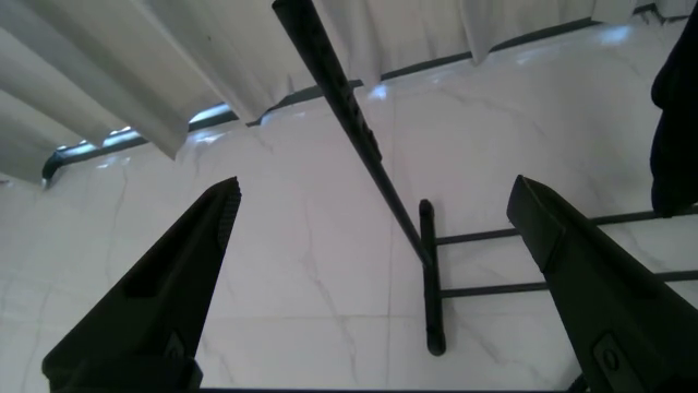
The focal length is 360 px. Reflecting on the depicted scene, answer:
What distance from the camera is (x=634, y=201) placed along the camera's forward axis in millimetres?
820

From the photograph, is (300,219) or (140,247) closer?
(300,219)

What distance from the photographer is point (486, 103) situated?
1.137 metres

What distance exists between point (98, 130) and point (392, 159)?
62.80 inches

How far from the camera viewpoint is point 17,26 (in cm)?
119.0

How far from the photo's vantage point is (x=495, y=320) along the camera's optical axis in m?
0.798

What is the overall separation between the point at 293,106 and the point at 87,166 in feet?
4.103

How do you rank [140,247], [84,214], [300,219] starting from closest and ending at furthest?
[300,219]
[140,247]
[84,214]

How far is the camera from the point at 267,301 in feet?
3.449

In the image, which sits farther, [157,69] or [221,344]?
[157,69]

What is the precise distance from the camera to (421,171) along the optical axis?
3.590 feet

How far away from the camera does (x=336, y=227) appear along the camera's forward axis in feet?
3.623

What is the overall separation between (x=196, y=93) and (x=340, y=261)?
3.466ft

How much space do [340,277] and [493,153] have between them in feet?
1.862

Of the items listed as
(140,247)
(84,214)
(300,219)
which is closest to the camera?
(300,219)

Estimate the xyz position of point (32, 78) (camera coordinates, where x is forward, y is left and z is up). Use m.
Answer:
(1.532, 1.363, 0.519)

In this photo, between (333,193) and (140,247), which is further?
(140,247)

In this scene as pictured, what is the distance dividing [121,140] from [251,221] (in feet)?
3.515

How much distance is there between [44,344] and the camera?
1305mm

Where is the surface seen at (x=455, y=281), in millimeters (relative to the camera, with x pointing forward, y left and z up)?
(878, -269, -206)

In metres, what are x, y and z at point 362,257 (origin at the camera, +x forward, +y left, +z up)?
(1.016, -0.047, -0.170)

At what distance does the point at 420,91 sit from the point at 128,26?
1.084 m

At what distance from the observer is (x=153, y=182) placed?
1.609 meters
